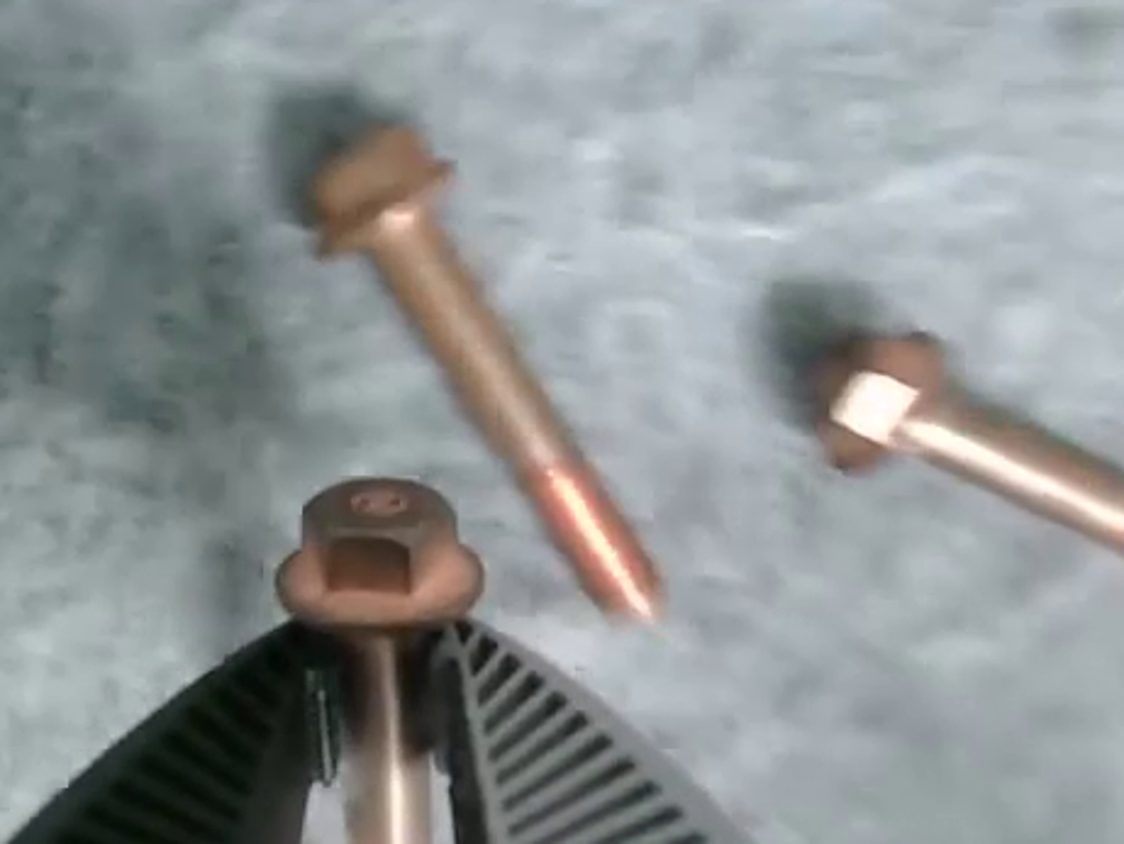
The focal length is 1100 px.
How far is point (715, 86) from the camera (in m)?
0.14
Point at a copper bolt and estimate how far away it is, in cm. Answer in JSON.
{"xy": [374, 193], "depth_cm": 13.3}
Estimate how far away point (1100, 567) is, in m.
0.16
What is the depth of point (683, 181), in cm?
14.6
